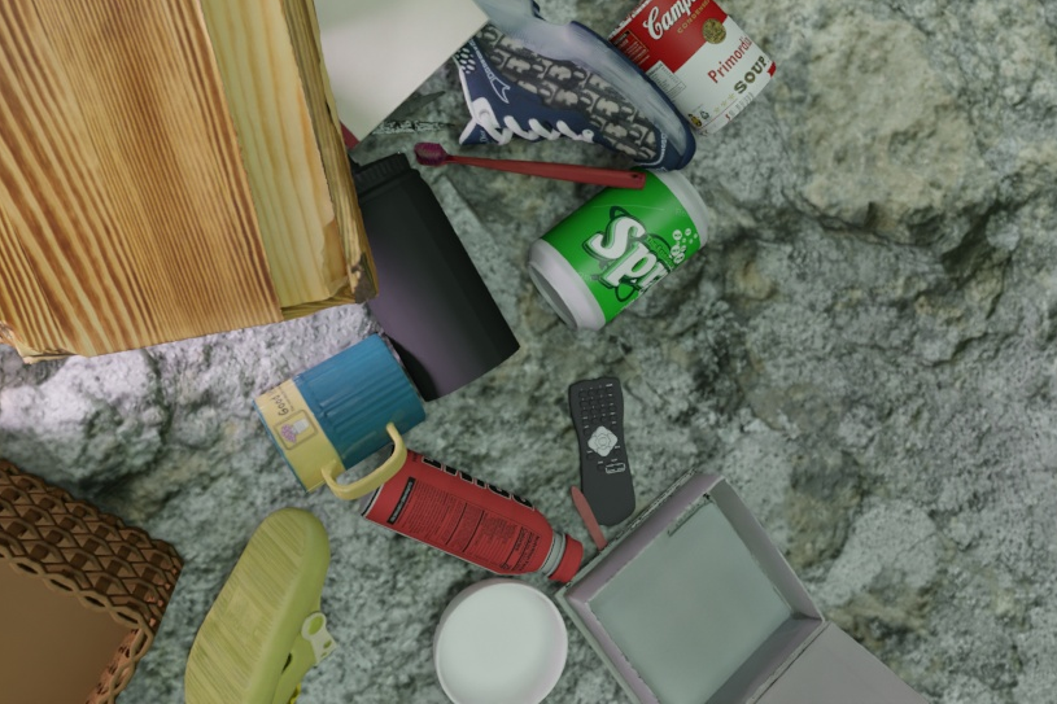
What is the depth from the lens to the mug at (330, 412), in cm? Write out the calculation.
Edge pixels: (276, 446), (407, 374)
Physical size parallel to the image plane ≈ 11.3 cm
Size in pixels = √((407 − 276)² + (446 − 374)²) = 149 px
Focal length ≈ 1190 px
Depth = focal length × physical size / size in pixels = 1190 × 11.3 / 149 = 90.2 cm
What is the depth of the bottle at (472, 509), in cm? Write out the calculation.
Edge pixels: (384, 483), (579, 569)
Physical size parallel to the image plane ≈ 16.8 cm
Size in pixels = √((579 − 384)² + (569 − 483)²) = 213 px
Depth = focal length × physical size / size in pixels = 1190 × 16.8 / 213 = 93.9 cm
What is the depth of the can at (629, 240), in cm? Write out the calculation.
Edge pixels: (547, 302), (694, 186)
Physical size parallel to the image plane ≈ 15.2 cm
Size in pixels = √((694 − 547)² + (302 − 186)²) = 187 px
Depth = focal length × physical size / size in pixels = 1190 × 15.2 / 187 = 96.7 cm
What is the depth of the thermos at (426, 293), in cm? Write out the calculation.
Edge pixels: (354, 167), (473, 381)
Physical size parallel to the image plane ≈ 19.1 cm
Size in pixels = √((473 − 354)² + (381 − 167)²) = 245 px
Depth = focal length × physical size / size in pixels = 1190 × 19.1 / 245 = 92.8 cm
